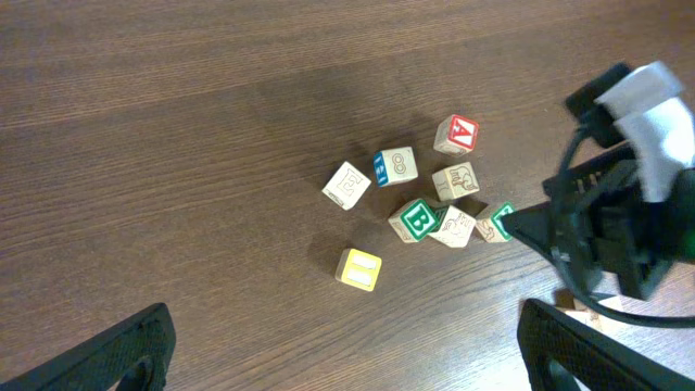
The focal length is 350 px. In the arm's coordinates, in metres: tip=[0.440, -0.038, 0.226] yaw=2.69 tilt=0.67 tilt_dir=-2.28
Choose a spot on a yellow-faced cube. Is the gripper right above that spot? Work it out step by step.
Yellow-faced cube: pixel (358, 268)
Spot straight below the gripper: (295, 280)
Error right in the image ≈ 0.052 m
Error up in the image ≈ 0.012 m
Image right, in the arm's axes = (cos(yaw), sin(yaw)) = (cos(2.69), sin(2.69)) = (-0.900, 0.436)
Image up, in the arm's axes = (-sin(yaw), cos(yaw)) = (-0.436, -0.900)
Move = error right × image right + error up × image up = 0.052 × (-0.900, 0.436) + 0.012 × (-0.436, -0.900) = (-0.052, 0.012) m
Target = tip + move = (0.440, -0.038) + (-0.052, 0.012) = (0.388, -0.026) m
Length of the move = √((-0.052)² + 0.012²) = 0.053 m
Lined up (within 0.02 m)? 0.053 ≥ 0.02, so no
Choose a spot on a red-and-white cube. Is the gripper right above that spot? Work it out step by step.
Red-and-white cube: pixel (457, 134)
Spot straight below the gripper: (295, 280)
Error right in the image ≈ 0.152 m
Error up in the image ≈ 0.144 m
Image right, in the arm's axes = (cos(yaw), sin(yaw)) = (cos(2.69), sin(2.69)) = (-0.900, 0.436)
Image up, in the arm's axes = (-sin(yaw), cos(yaw)) = (-0.436, -0.900)
Move = error right × image right + error up × image up = 0.152 × (-0.900, 0.436) + 0.144 × (-0.436, -0.900) = (-0.200, -0.063) m
Target = tip + move = (0.440, -0.038) + (-0.200, -0.063) = (0.240, -0.101) m
Length of the move = √((-0.200)² + (-0.063)²) = 0.210 m
Lined up (within 0.02 m)? 0.210 ≥ 0.02, so no
